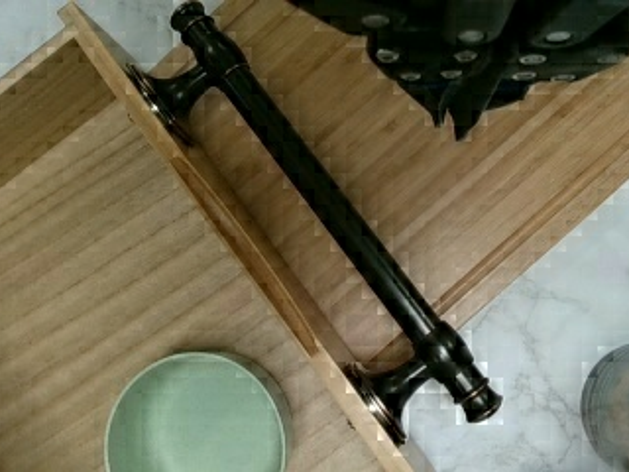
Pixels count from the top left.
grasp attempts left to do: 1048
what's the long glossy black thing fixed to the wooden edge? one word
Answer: Handle
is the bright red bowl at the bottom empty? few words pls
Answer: Looks empty, but it's pale green
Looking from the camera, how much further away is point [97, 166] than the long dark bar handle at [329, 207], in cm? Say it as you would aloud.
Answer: Eight centimetres
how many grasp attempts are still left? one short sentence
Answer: There are 1048 grasp attempts left.
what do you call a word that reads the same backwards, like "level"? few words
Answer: A palindrome
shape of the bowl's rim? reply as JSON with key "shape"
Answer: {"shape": "circle"}
